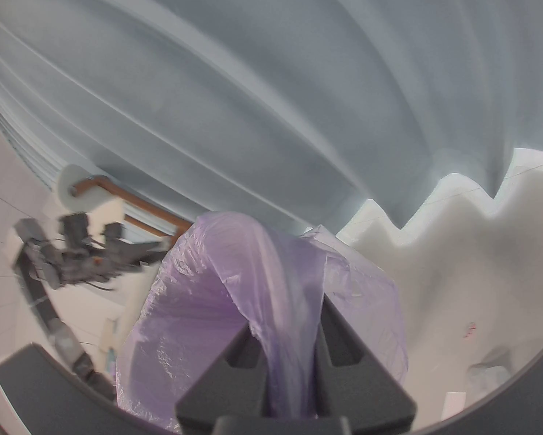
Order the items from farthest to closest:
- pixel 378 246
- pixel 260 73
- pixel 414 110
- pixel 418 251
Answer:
pixel 378 246
pixel 418 251
pixel 414 110
pixel 260 73

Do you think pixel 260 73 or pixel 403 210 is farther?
pixel 403 210

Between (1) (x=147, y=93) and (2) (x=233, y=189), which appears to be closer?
(1) (x=147, y=93)

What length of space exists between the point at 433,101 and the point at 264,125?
0.30m

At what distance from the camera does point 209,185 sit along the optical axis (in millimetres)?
506

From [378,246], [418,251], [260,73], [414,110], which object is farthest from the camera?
[378,246]

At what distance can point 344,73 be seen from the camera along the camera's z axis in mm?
190

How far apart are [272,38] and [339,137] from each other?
0.16 m

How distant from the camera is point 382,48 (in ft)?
0.54

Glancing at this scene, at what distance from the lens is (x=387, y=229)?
1.433 feet

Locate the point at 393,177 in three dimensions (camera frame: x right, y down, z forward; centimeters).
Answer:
(22.3, -7.1, 29.5)

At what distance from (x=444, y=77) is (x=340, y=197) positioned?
0.35m

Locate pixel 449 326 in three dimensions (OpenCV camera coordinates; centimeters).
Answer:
(31.3, 21.1, 22.7)

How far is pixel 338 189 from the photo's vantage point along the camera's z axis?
45.0 cm

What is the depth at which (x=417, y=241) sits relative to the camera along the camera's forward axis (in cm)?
35.1

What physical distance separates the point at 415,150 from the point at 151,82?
19.51 inches

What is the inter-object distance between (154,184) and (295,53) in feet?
1.98

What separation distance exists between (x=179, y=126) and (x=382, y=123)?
0.35 metres

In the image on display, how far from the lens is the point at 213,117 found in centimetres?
31.4

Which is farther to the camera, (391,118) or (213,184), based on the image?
(213,184)

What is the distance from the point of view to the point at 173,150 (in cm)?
43.2

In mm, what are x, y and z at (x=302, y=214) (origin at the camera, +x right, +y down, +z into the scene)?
(78, -7, 473)

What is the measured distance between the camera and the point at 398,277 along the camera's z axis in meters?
0.36
